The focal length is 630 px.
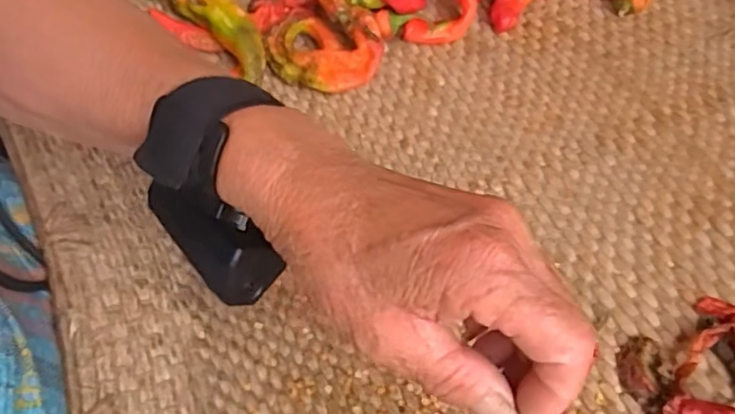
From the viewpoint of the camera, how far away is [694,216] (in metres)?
0.375

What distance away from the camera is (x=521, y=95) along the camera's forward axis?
1.442 feet

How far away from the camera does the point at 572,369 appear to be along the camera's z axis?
0.642 feet

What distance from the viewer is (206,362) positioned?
322 millimetres

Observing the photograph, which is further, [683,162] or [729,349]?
[683,162]

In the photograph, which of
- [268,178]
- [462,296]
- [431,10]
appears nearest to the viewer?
[462,296]

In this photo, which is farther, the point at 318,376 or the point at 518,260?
the point at 318,376

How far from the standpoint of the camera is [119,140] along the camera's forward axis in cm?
27.0

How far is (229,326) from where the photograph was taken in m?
0.339

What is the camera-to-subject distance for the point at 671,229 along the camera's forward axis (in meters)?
0.370

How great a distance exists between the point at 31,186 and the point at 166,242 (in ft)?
0.260

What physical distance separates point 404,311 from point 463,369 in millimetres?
28

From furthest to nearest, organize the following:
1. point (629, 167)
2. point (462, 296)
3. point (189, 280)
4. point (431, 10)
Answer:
point (431, 10) → point (629, 167) → point (189, 280) → point (462, 296)

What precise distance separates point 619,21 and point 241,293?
0.380 m

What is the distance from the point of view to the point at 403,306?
20.9 centimetres

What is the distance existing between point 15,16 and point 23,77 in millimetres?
24

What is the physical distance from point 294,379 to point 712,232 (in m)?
0.257

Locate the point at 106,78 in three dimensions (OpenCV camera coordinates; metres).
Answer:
(-0.100, -0.050, 0.249)

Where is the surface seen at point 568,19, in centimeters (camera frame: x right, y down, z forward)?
(16.1, -15.0, 49.2)

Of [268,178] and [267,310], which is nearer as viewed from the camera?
[268,178]

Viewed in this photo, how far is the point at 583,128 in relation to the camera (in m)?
0.417

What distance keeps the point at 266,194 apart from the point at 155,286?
143 millimetres

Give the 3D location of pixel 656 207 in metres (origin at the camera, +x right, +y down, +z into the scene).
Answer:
(0.177, 0.000, 0.379)
